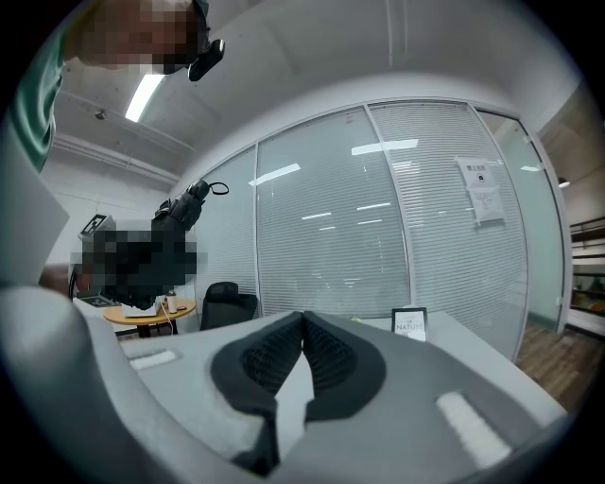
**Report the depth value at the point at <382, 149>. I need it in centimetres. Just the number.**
85.7

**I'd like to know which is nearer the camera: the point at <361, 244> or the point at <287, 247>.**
point at <361, 244>

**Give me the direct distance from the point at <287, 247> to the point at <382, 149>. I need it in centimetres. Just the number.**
101.5

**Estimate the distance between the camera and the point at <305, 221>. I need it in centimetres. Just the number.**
102.4

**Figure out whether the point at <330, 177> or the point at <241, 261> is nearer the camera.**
point at <330, 177>

